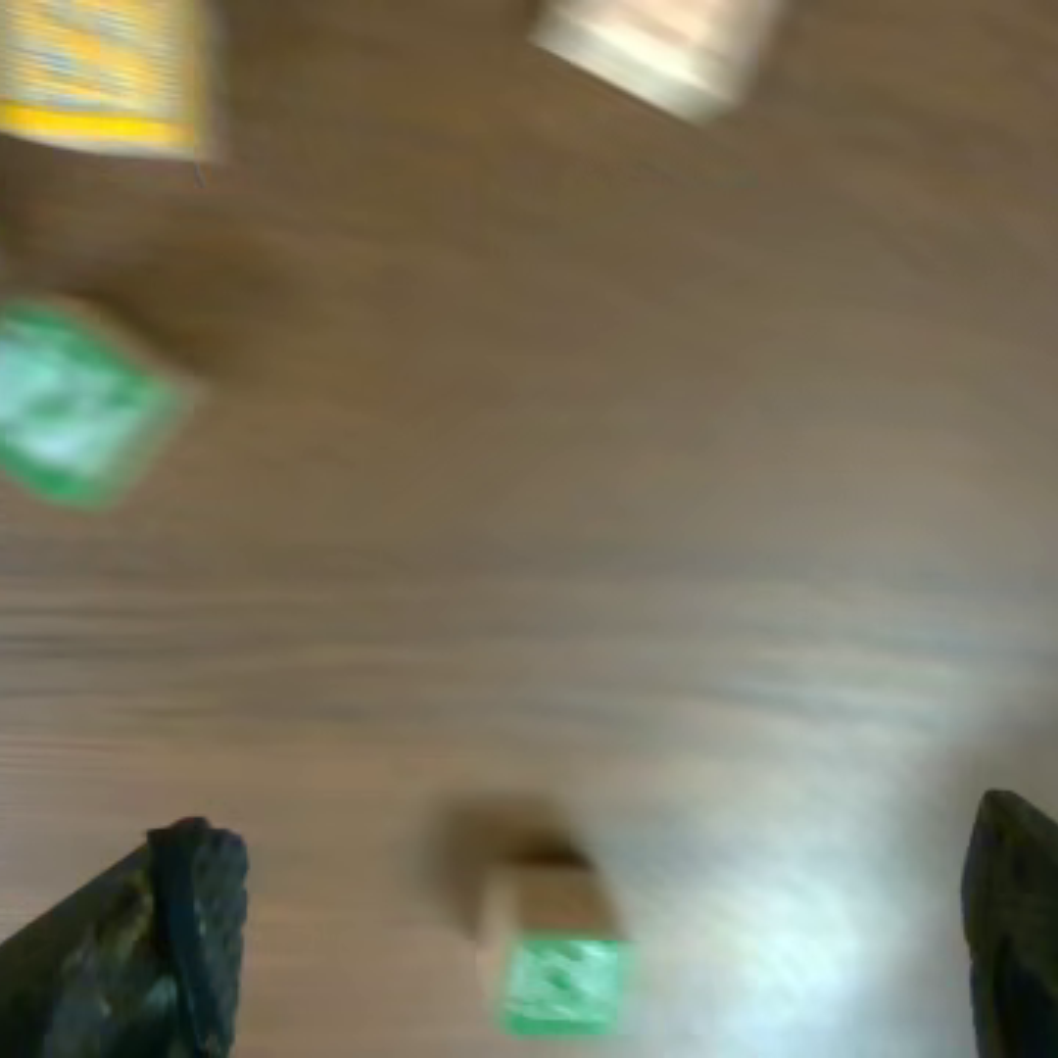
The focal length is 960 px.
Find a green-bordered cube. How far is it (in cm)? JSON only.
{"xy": [63, 407], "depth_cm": 18.3}
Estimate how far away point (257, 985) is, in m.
0.26
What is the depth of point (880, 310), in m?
0.24
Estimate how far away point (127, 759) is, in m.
0.23
